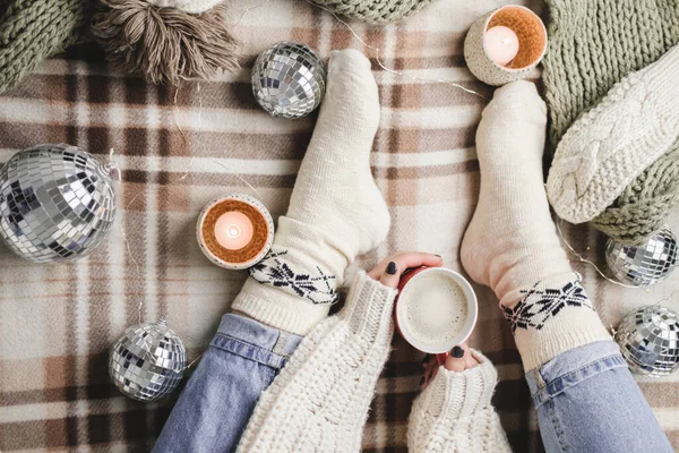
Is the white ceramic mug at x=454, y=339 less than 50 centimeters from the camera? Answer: No.
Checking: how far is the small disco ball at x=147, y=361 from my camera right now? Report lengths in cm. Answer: I'd say 97 centimeters.
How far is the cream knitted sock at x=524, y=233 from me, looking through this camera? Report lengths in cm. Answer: About 104 centimeters.
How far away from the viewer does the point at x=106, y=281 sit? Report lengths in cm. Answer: Maybe 102 centimeters.
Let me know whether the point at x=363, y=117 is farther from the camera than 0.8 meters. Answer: Yes.
